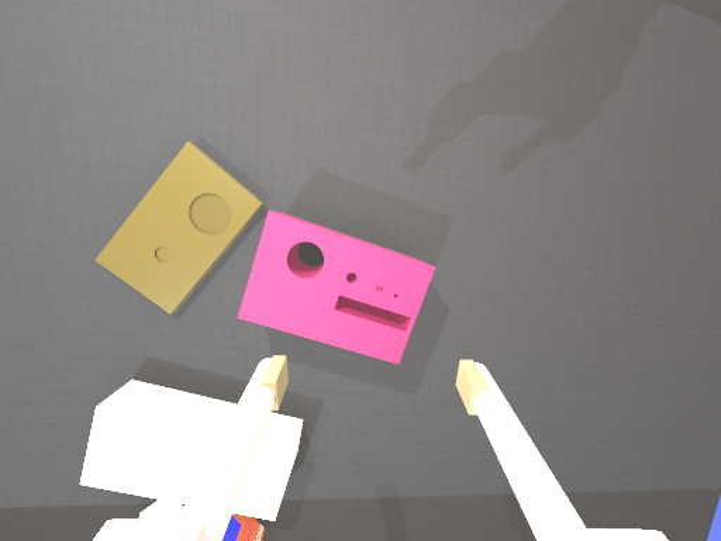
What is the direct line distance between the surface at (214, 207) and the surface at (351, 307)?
Around 18.5 cm
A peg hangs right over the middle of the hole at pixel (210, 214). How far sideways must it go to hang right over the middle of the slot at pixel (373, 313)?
Around 19.6 cm
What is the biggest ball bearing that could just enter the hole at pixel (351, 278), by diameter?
Around 1.0 cm
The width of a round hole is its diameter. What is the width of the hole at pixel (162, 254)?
Around 1.7 cm
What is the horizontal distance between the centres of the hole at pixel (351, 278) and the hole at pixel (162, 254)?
Around 20.5 cm
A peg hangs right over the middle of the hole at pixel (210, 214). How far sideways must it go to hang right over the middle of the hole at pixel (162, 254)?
Around 6.9 cm
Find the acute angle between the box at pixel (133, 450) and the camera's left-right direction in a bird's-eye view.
Around 18 deg
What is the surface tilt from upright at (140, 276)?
Around 90 deg
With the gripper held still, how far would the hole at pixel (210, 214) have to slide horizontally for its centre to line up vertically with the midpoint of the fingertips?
Around 17.5 cm
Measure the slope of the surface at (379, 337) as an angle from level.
Around 0 deg
